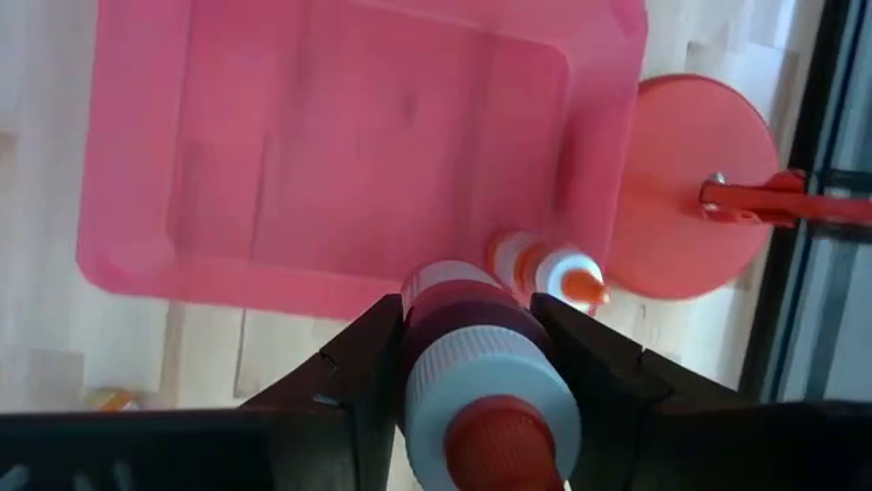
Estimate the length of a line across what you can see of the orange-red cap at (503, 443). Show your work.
Physical size ≈ 1.5 cm
Edges: (446, 443), (553, 443)
Size in the image = 553 − 446 = 107 px
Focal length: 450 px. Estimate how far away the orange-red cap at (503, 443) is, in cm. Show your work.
Depth = focal length × physical size ÷ size in the image = 450 × 1.5 ÷ 107 = 6.3 cm
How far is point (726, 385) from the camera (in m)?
0.33
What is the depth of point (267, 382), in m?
0.28
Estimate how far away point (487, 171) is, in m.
0.28
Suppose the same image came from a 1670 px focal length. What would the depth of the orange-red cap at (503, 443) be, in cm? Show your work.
Depth = focal length × physical size ÷ size in the image = 1670 × 1.5 ÷ 107 = 23.4 cm
